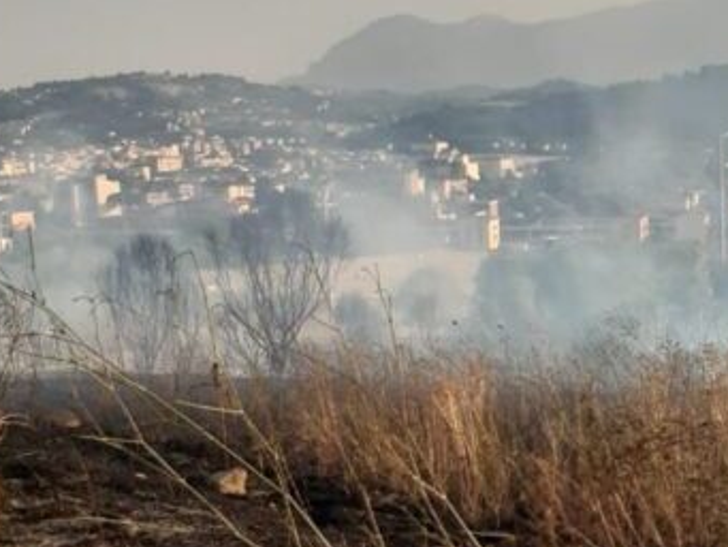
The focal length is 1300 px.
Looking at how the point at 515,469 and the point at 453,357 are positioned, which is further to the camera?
the point at 453,357

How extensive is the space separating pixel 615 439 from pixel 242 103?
49.5 metres

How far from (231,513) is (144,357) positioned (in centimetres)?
1561

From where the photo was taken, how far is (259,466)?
8184 mm

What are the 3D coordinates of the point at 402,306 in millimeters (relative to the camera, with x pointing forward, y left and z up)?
(39041, -1168, -996)

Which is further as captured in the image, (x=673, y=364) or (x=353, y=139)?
(x=353, y=139)

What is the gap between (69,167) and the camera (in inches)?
1880

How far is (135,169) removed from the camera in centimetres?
4723

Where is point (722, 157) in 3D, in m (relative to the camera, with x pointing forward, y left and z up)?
(43.36, -12.16, 3.96)

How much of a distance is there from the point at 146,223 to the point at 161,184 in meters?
2.82

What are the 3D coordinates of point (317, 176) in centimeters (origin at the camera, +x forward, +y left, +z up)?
(4800, 168, 354)

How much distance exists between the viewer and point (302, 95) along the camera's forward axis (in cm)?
5821

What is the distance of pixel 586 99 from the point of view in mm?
55777

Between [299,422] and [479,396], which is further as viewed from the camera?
[299,422]

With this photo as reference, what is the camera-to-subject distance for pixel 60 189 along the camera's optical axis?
4567 centimetres

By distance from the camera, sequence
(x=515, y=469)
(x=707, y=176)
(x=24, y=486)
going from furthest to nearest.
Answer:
(x=707, y=176) > (x=24, y=486) > (x=515, y=469)

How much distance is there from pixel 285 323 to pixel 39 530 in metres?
16.6

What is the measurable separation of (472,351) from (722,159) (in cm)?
3551

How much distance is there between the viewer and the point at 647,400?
274 inches

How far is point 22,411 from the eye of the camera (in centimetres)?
1218

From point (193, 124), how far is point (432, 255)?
12859mm

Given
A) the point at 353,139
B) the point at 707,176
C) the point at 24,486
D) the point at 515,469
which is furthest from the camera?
the point at 353,139

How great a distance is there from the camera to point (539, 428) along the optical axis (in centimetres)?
816
